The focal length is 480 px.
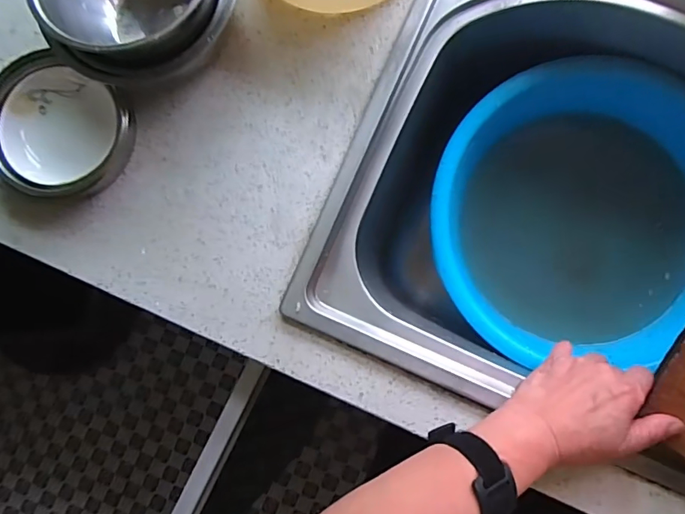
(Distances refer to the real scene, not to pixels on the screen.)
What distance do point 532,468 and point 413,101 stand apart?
326 mm

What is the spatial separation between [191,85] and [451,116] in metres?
0.260

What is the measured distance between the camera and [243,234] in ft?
1.516

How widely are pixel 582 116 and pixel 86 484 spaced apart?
4.543ft

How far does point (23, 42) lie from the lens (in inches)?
21.41

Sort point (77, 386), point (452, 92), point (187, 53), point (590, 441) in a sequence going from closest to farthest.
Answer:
1. point (590, 441)
2. point (187, 53)
3. point (452, 92)
4. point (77, 386)

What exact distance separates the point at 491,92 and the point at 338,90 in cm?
16.5

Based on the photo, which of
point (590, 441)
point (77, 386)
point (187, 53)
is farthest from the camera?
point (77, 386)

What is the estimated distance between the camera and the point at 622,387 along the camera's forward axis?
0.343 m

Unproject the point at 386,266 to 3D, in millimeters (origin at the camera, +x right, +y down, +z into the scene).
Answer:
(57, 11, 585)

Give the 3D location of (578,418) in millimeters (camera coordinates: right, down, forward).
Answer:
(179, 122, 341)

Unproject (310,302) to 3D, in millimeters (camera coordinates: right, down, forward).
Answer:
(-25, 40, 438)

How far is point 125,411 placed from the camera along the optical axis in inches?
50.94

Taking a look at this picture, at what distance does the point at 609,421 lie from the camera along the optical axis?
336mm

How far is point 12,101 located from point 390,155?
13.81 inches

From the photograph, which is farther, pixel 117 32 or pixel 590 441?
pixel 117 32

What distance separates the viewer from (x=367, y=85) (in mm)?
448

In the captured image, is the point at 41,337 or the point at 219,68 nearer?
the point at 219,68

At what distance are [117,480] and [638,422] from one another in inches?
50.21

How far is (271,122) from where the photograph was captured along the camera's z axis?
0.465 meters

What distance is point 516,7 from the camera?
43.0 cm

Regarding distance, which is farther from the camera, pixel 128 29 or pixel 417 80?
pixel 128 29

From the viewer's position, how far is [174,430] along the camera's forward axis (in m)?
1.282
